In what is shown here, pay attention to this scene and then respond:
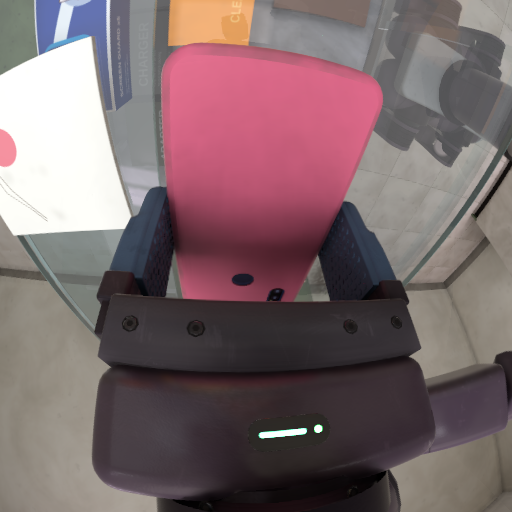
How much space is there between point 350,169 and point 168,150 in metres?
0.074

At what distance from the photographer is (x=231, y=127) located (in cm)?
8.2

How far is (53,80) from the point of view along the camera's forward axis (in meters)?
0.086

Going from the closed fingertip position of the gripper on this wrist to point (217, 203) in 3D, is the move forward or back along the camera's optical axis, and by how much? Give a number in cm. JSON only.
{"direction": "back", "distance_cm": 2.2}

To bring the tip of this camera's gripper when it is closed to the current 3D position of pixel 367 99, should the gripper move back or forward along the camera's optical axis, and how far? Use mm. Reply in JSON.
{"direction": "back", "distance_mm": 57}

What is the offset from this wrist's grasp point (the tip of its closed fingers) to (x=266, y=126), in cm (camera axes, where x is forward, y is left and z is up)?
(-4.8, -0.6, 2.8)

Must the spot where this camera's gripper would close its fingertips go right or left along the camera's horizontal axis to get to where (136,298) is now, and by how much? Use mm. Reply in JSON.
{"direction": "left", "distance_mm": 31}

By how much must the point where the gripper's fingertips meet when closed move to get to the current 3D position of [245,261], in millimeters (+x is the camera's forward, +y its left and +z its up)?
(11, 4, -22)

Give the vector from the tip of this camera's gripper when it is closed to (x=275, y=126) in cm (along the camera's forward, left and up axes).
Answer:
(-4.8, -0.9, 2.8)

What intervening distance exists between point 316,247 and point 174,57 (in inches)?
4.43

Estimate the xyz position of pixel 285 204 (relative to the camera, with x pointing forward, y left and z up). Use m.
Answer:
(0.111, -0.013, 0.023)

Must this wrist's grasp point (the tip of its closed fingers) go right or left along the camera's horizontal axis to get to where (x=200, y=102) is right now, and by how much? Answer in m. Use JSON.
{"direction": "left", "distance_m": 0.017}

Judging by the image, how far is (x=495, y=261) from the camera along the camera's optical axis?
1674 mm

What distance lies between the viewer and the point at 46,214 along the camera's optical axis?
0.520ft

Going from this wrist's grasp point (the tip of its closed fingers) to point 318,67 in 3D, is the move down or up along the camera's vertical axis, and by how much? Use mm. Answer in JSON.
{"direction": "up", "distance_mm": 44}

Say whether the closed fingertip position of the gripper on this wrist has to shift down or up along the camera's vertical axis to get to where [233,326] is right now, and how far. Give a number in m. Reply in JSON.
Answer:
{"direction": "down", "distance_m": 0.037}

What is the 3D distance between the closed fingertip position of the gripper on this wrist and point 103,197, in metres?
0.114

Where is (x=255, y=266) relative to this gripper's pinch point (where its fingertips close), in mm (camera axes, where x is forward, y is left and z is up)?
(15, -2, -25)

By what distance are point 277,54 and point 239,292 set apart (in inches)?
5.40

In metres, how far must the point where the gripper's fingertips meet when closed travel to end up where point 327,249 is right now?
0.043
